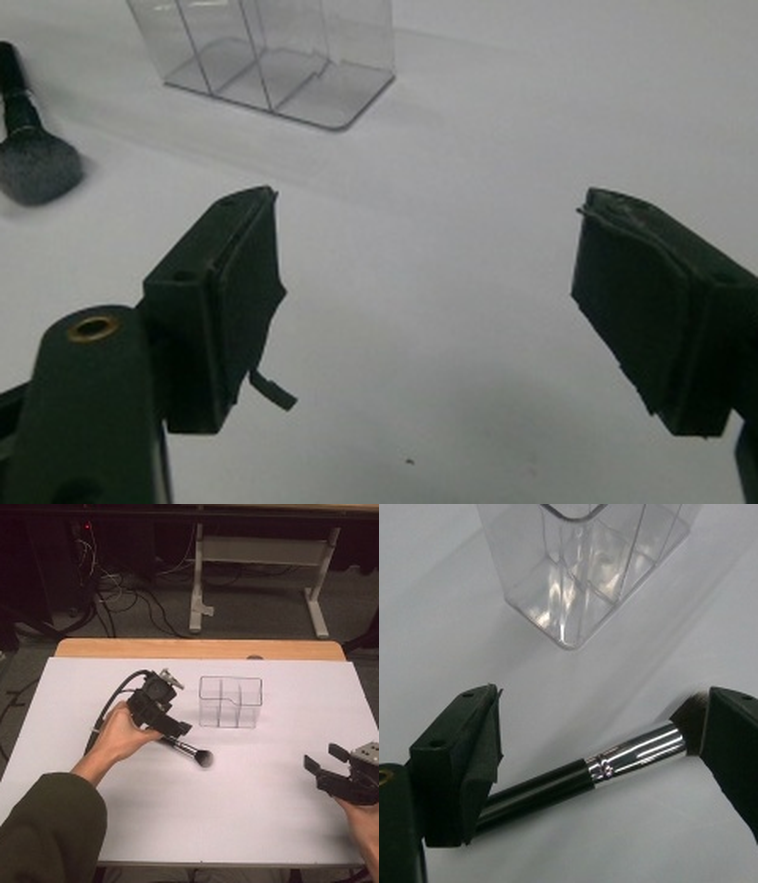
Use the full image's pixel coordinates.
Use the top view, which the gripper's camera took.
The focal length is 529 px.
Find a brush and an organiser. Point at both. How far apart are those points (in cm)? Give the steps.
Brush: pixel (24, 124), depth ≈ 24.8 cm
Organiser: pixel (263, 15), depth ≈ 22.3 cm
Gap across the image ≈ 12.6 cm
Depth gap = 24.8 − 22.3 = 2.5 cm
Distance = √(gap across the image² + depth gap²) = √(12.6² + 2.5²) = 12.8 cm
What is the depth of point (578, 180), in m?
0.224
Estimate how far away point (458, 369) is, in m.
0.169
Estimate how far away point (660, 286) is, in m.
0.077
